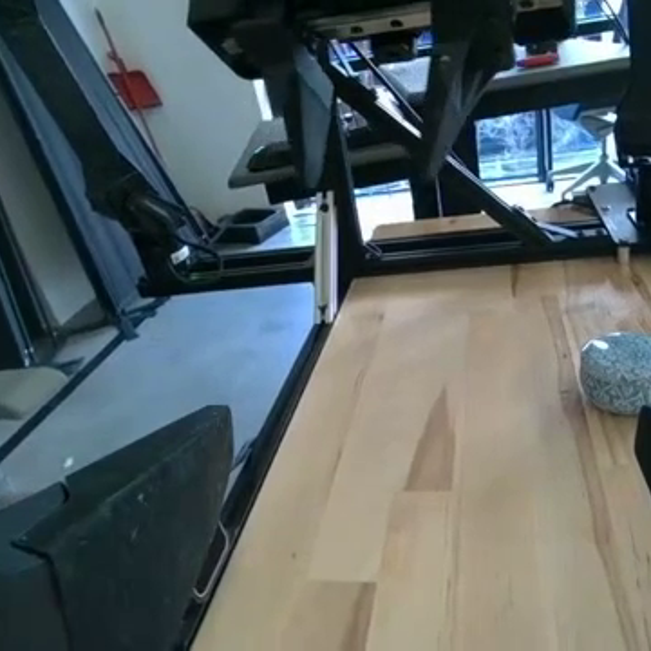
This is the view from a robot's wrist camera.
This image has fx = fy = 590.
**Looking down the gripper's axis, how far ahead of the tips is the pale blue patterned holder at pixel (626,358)? No need to be exact. Tell me briefly.**
28 cm.

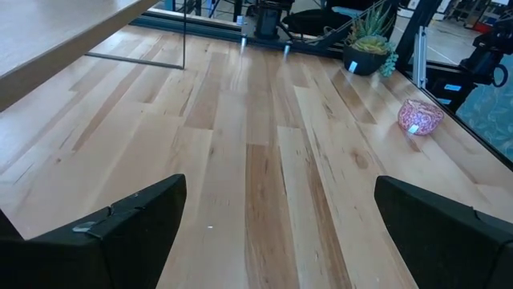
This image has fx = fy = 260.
**Looking down the gripper's axis, how far ahead of the tips is the pink candle stick holder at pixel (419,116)? No need to be exact. Tell me briefly.**
31 cm.

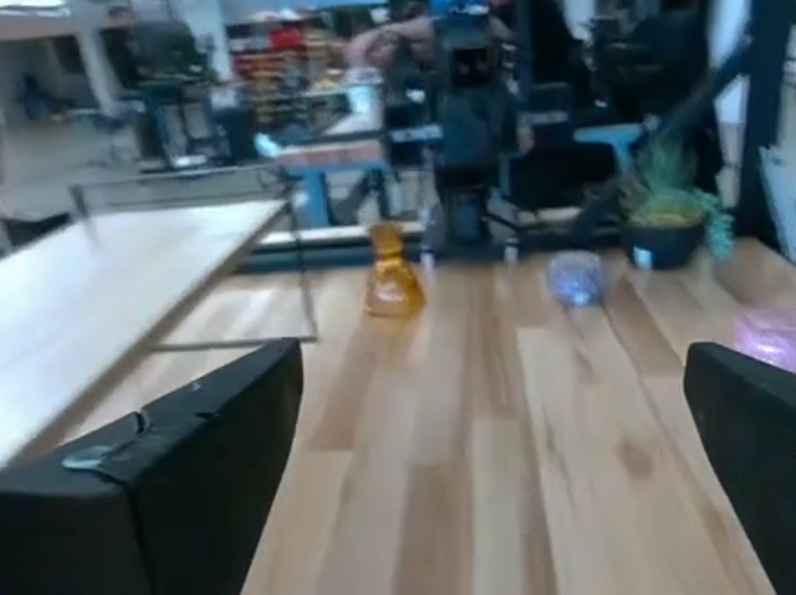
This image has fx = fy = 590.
**Looking down the gripper's axis, how far ahead of the tips is the patterned holder at pixel (775,334)? No need to be exact. Tell me briefly.**
33 cm.

